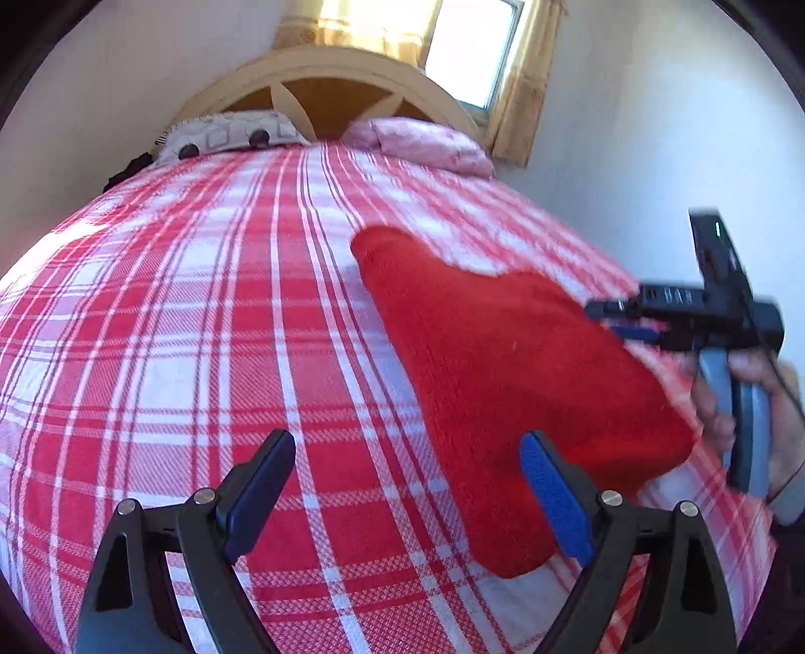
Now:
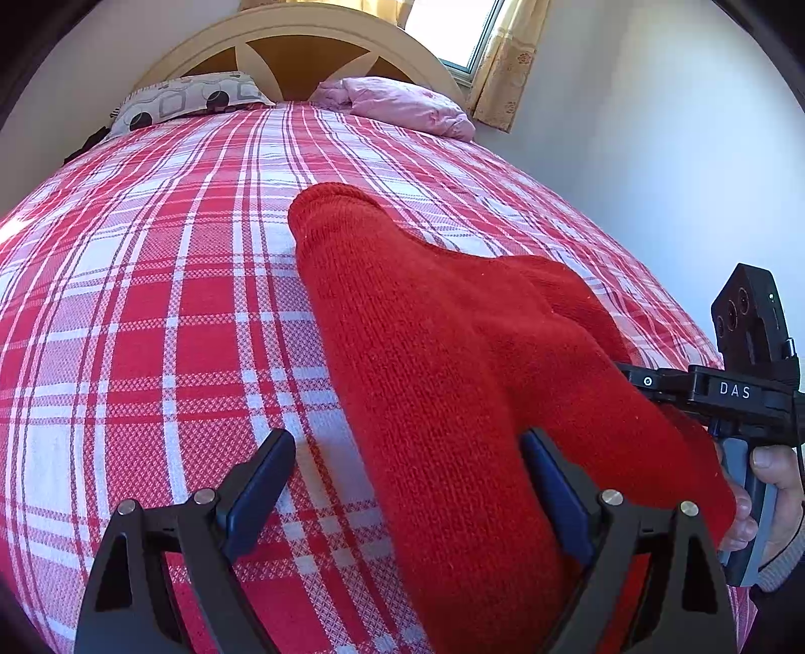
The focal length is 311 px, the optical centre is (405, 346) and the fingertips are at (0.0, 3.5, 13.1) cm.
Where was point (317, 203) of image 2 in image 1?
[369, 238]
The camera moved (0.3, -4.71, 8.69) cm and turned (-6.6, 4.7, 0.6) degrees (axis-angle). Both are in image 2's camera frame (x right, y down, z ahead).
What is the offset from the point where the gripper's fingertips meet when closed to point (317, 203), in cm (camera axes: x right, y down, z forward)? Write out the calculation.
In image 1: (369, 238)
Lens distortion: too large to triangulate
Depth by eye ≈ 16.4 cm
Right of the camera ≈ -5.2 cm
Down from the camera ≈ -8.4 cm
Offset = (right, down, depth) − fingertips = (-5.2, -8.4, 16.4) − (0.0, 3.5, 13.1) = (-5.2, -11.9, 3.3) cm
Is that point where the fingertips would close? no
